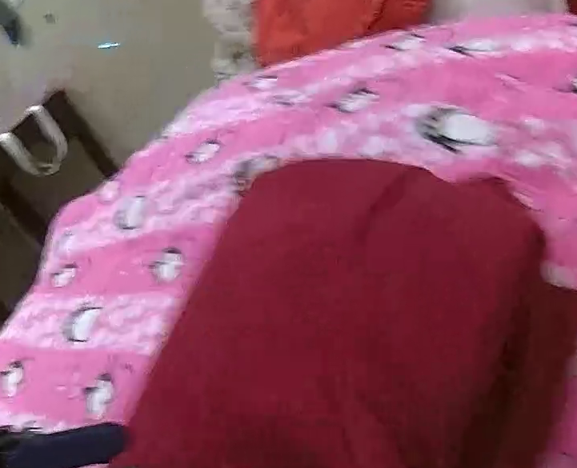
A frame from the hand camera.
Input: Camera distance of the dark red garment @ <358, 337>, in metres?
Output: 0.162 metres
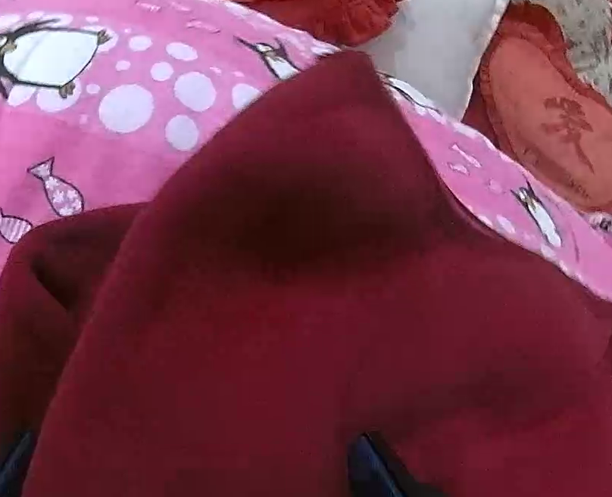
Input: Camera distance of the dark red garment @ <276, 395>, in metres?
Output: 0.118 metres
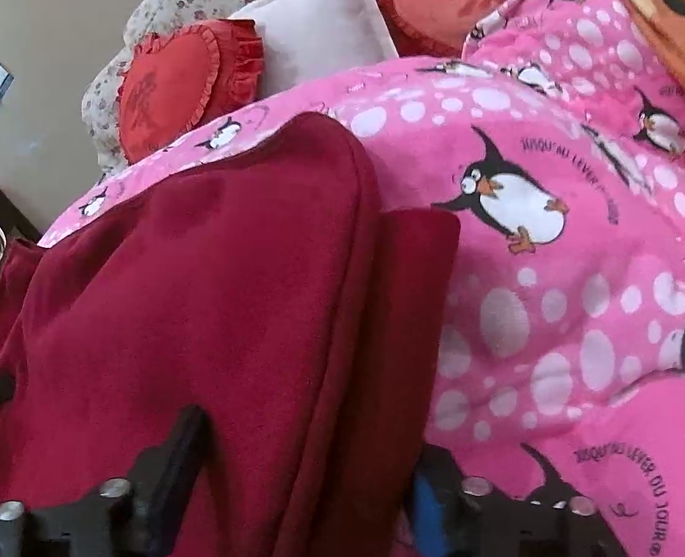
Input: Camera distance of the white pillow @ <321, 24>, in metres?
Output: 0.531 metres
